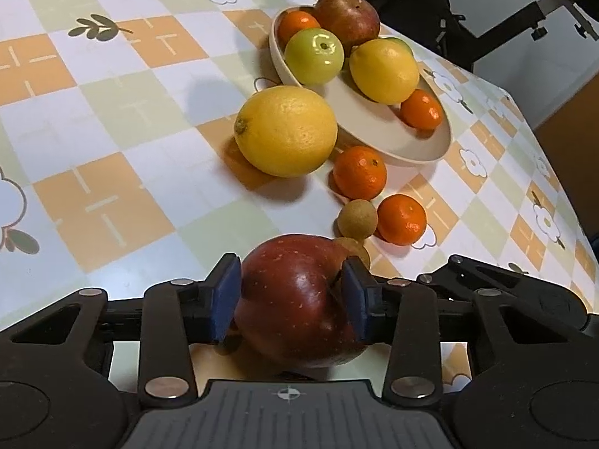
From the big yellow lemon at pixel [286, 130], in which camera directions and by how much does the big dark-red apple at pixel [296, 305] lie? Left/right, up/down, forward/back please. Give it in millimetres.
4 millimetres right, 69 millimetres down and 92 millimetres back
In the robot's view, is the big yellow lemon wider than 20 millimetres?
Yep
